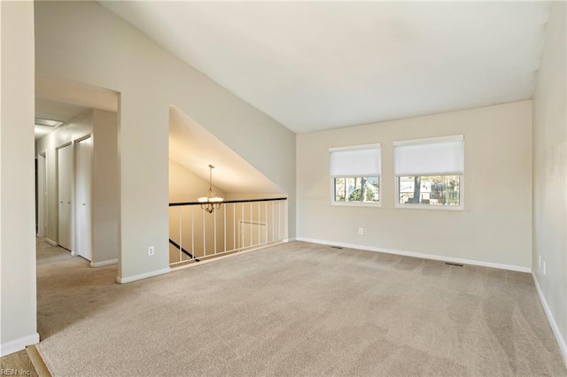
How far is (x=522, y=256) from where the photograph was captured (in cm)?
383

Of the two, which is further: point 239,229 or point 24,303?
point 239,229

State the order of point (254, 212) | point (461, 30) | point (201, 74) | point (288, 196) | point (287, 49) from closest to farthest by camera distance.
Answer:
1. point (461, 30)
2. point (287, 49)
3. point (201, 74)
4. point (288, 196)
5. point (254, 212)

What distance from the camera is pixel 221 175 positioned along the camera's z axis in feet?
20.8

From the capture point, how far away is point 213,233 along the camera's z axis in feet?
25.2

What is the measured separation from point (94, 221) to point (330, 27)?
4.15 m

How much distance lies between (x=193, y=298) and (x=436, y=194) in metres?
3.87

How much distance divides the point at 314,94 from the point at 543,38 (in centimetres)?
263

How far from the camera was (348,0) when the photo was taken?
103 inches

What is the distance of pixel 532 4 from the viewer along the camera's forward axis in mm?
2340

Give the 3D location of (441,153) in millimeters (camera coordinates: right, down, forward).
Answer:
(2460, -544, 4410)

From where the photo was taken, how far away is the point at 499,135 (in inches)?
156

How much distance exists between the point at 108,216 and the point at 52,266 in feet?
3.26

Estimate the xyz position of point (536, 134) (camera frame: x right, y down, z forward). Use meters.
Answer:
(3.03, -0.64, 3.39)

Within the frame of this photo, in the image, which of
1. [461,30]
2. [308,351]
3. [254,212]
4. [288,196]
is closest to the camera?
[308,351]

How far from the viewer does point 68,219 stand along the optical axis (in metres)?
5.11

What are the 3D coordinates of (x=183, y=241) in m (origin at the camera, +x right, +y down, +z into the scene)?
(-2.53, 1.34, 7.21)

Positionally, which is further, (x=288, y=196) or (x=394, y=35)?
(x=288, y=196)

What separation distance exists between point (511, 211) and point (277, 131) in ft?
13.0

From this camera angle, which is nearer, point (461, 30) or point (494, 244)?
point (461, 30)

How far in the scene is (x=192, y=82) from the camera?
4148mm

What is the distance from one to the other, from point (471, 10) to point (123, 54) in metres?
3.71

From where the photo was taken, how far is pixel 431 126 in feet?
14.7
